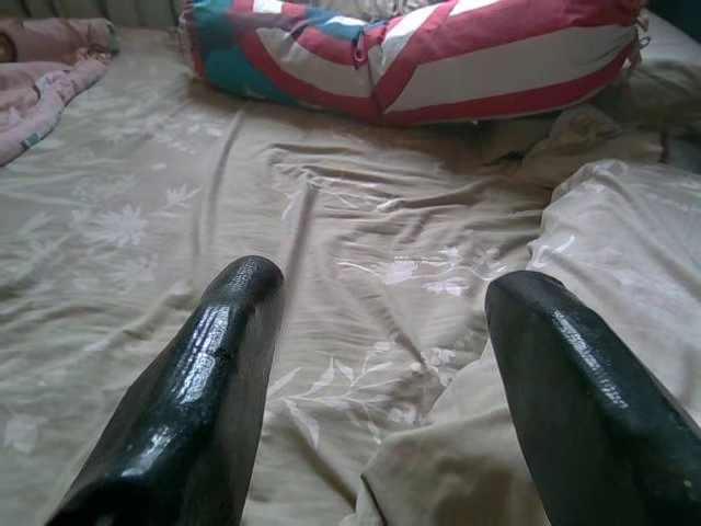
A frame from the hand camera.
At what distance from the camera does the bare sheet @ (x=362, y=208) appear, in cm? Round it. The distance from the camera to the bare sheet @ (x=362, y=208) comes out to 70cm.
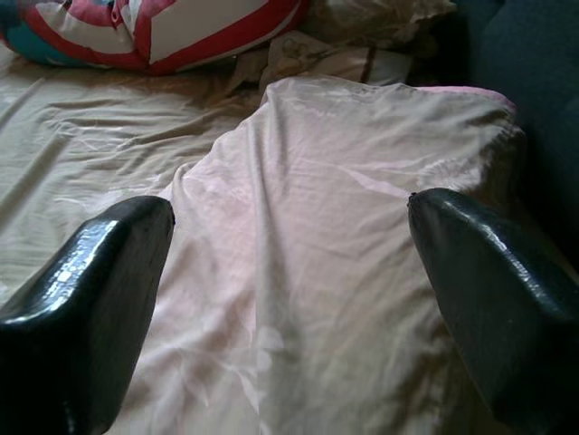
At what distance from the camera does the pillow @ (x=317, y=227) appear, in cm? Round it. The distance from the camera to the pillow @ (x=317, y=227) comes out to 34cm.
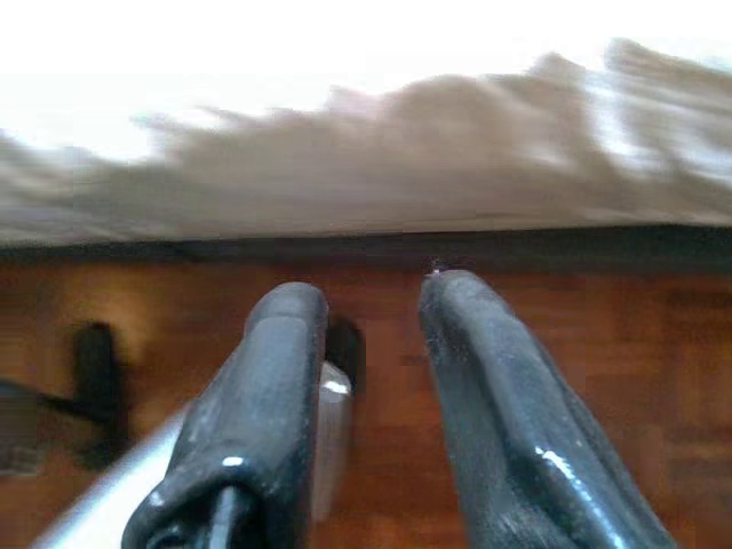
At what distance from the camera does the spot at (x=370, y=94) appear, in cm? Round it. The distance from the camera to the spot at (x=370, y=94) comes out to 24cm.
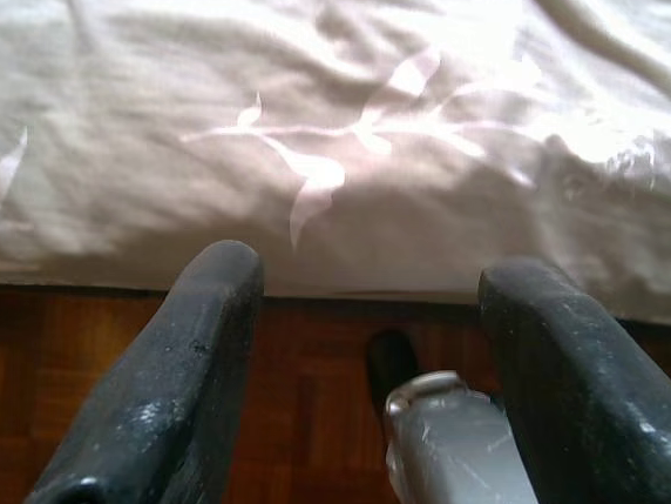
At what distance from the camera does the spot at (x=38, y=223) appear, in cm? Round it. The distance from the camera to the spot at (x=38, y=223) comes out to 26cm.
